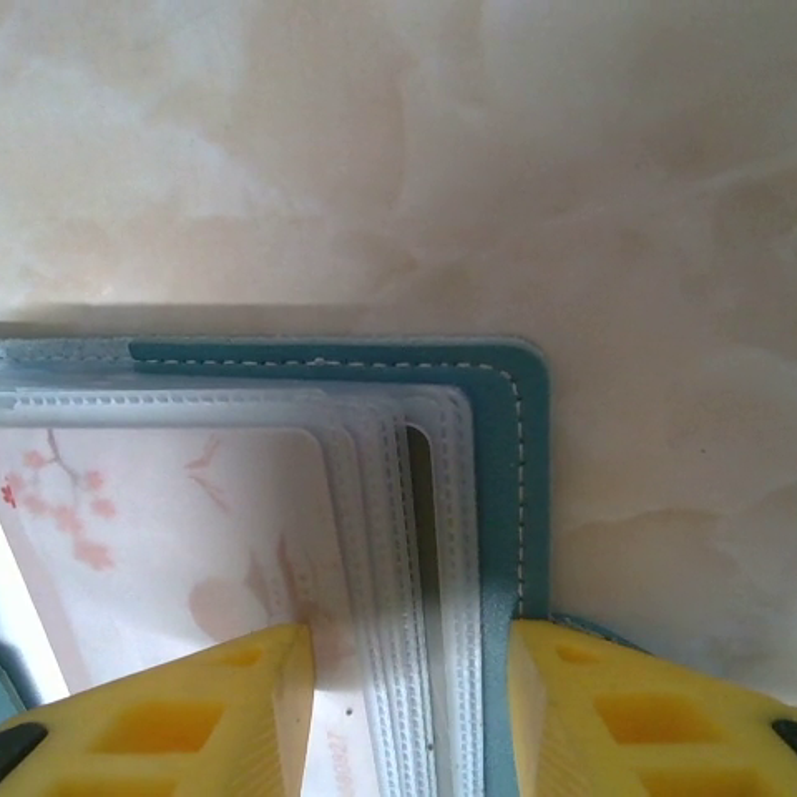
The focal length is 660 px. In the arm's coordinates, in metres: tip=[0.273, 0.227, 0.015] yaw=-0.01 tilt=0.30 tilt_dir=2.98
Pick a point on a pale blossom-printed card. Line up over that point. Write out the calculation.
Pale blossom-printed card: pixel (160, 532)
Spot straight below the gripper: (411, 652)
Error right in the picture ≈ -0.036 m
Error up in the picture ≈ 0.016 m
Picture right, in the arm's axes = (cos(yaw), sin(yaw)) = (cos(-0.01), sin(-0.01)) = (1.000, -0.010)
Picture up, in the arm's axes = (-sin(yaw), cos(yaw)) = (0.010, 1.000)
Move = error right × picture right + error up × picture up = -0.036 × (1.000, -0.010) + 0.016 × (0.010, 1.000) = (-0.036, 0.016) m
New position = tip + move = (0.273, 0.227) + (-0.036, 0.016) = (0.237, 0.243) m
Length of the move = √((-0.036)² + 0.016²) = 0.039 m
Lined up before the move (within 0.02 m)? 0.039 ≥ 0.02, so no
